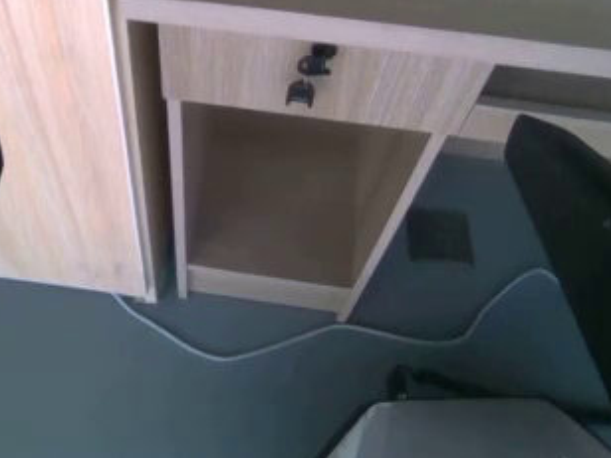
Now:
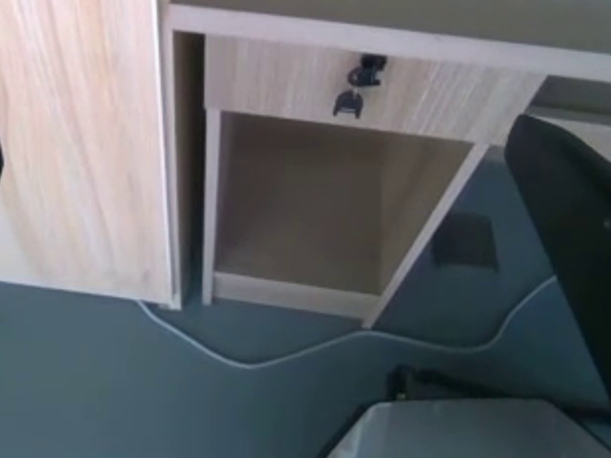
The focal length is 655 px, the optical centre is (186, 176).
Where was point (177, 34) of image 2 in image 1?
[131, 24]
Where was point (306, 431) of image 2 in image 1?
[279, 423]
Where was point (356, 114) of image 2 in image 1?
[308, 103]
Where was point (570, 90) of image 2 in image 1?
[516, 79]
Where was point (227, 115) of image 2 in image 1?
[188, 106]
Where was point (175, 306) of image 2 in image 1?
[150, 299]
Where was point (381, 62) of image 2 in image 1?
[332, 51]
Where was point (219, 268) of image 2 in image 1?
[192, 261]
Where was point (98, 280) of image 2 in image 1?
[71, 273]
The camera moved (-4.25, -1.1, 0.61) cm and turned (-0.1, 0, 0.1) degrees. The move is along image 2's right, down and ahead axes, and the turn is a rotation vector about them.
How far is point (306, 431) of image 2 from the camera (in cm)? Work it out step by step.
Match in image 1: (279, 423)
Lens distortion: small
Corrected for the turn = (279, 423) rotated by (0.1, 0, -0.1) degrees = (279, 422)
Disparity in x = 279 - 306 = -27 px
Pixels from centre = 279 - 186 = 93 px
Depth = (focal length · move right - pixels from centre · move ahead) / disparity = (655 · (-4.25) - 93 · 0.61) / (-27) = (-2783.75 - 56.73) / (-27) = -2840.48 / (-27) = 105.2 cm
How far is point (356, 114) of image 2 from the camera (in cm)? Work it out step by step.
Match in image 1: (308, 103)
Lens distortion: small
Corrected for the turn = (308, 103) rotated by (0.1, 0, -0.1) degrees = (308, 102)
Disparity in x = 308 - 356 = -48 px
Pixels from centre = 308 - 186 = 122 px
Depth = (focal length · move right - pixels from centre · move ahead) / disparity = (655 · (-4.25) - 122 · 0.61) / (-48) = (-2783.75 - 74.42) / (-48) = -2858.17 / (-48) = 59.5 cm
